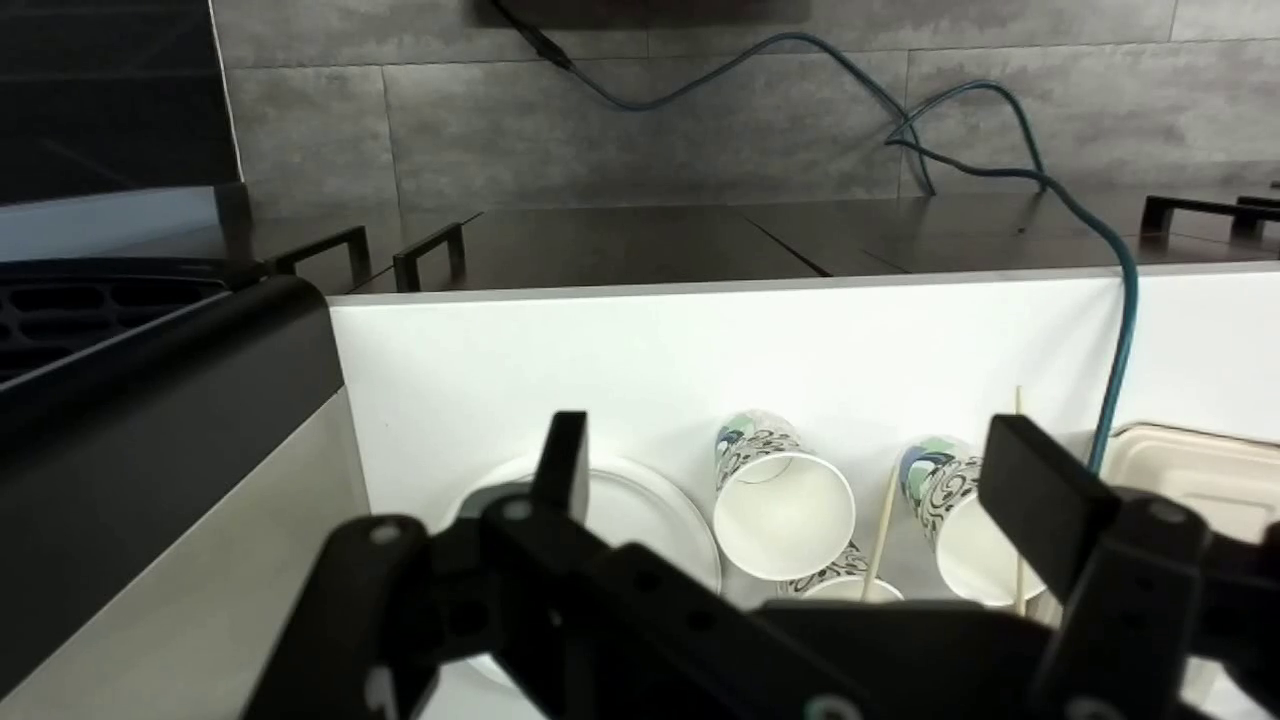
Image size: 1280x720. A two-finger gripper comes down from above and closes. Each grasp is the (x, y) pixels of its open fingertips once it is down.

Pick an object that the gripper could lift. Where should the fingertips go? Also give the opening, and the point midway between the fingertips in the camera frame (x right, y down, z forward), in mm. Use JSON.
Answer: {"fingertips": [[727, 415], [763, 481]], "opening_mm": 53, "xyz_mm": [64, 54, 468]}

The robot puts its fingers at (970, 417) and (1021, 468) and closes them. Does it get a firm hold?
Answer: No

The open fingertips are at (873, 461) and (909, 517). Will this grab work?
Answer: No

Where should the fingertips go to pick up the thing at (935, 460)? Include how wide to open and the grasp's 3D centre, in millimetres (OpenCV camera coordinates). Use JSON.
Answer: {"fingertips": [[899, 492], [979, 495]], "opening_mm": 54, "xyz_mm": [194, 86, 483]}

